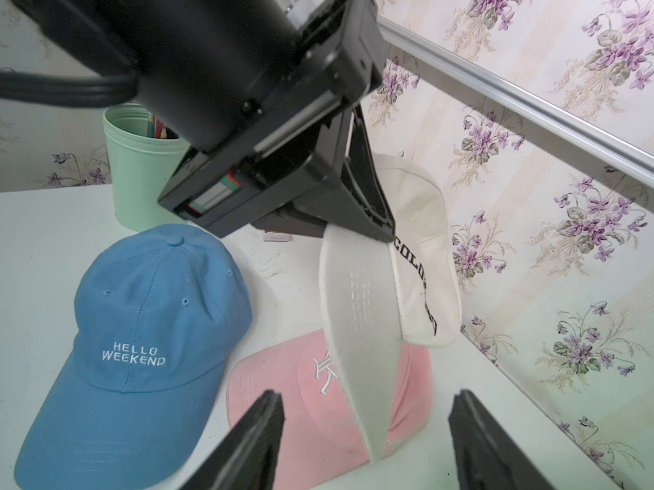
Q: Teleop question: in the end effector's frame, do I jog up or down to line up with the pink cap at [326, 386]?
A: down
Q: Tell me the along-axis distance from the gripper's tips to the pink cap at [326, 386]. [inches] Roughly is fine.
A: 6in
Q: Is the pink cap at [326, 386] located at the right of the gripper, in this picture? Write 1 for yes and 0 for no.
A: 0
